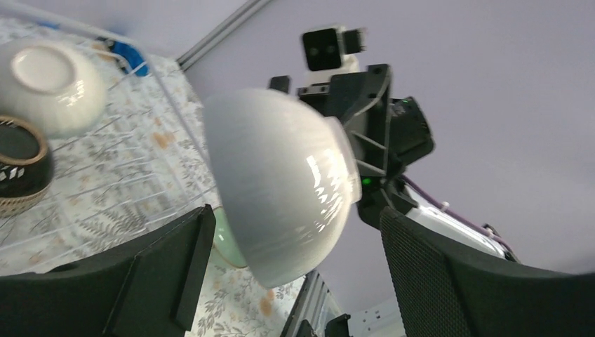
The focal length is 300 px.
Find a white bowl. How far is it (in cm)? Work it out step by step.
Position in the image: (52, 86)
Edges: (53, 41), (53, 137)
Apparent span = 137 - 41 = 96 px
Physical span ≈ 10.8 cm
Distance = focal length * physical span / apparent span = 300 * 10.8 / 96 = 33.8 cm
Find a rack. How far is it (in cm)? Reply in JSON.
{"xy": [132, 178], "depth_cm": 49.9}
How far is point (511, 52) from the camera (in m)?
0.688
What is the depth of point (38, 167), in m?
0.298
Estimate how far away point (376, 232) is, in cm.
86.7
